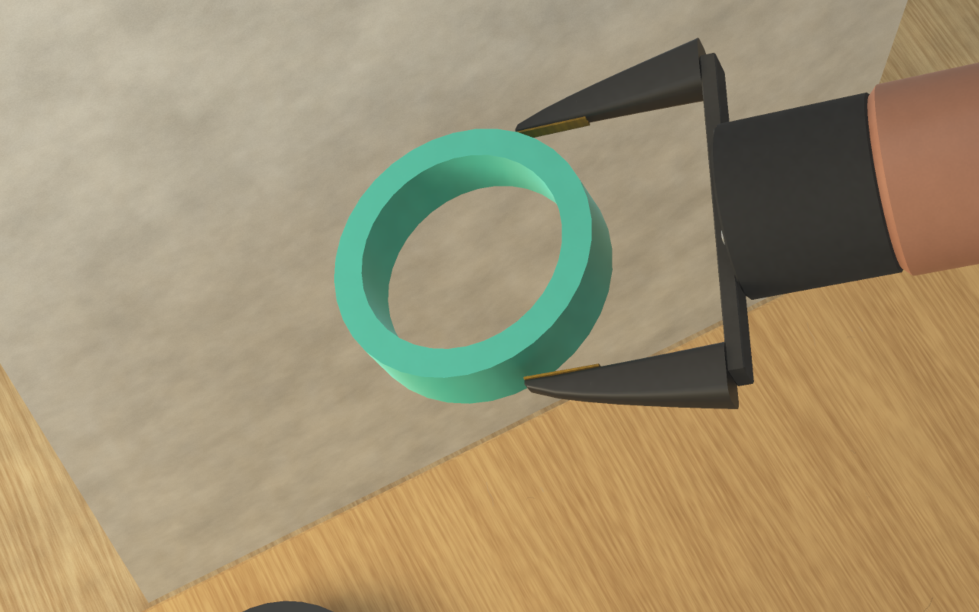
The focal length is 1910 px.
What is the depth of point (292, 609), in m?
0.937
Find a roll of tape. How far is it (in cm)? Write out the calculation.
Position in the image: (424, 193)
Endpoints: (377, 363), (571, 169)
Size in the image = sqrt((571 - 377)^2 + (363 - 169)^2) = 274 px
Real size: about 9.6 cm
Depth = focal length * real size / size in the image = 1910 * 9.6 / 274 = 66.9 cm
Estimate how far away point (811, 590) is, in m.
0.964
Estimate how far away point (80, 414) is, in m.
1.269
